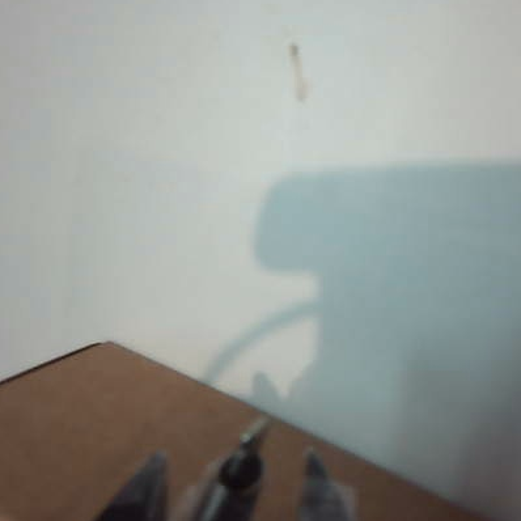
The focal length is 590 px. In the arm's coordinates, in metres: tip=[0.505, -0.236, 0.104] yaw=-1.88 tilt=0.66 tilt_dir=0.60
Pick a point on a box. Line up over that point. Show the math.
Box: pixel (17, 464)
Spot straight below the gripper: (386, 367)
Offset right in the picture ≈ -0.053 m
Offset up in the picture ≈ -0.013 m
Picture right, in the arm's axes = (cos(yaw), sin(yaw)) = (cos(-1.88), sin(-1.88)) = (-0.304, -0.953)
Picture up, in the arm's axes = (-sin(yaw), cos(yaw)) = (0.953, -0.304)
Move = offset right × picture right + offset up × picture up = -0.053 × (-0.304, -0.953) + (-0.013) × (0.953, -0.304) = (0.004, 0.054) m
New position = tip + move = (0.505, -0.236) + (0.004, 0.054) = (0.509, -0.182) m
Length of the move = √(0.004² + 0.054²) = 0.054 m
Lined up already (within 0.02 m)? 0.054 ≥ 0.02, so no
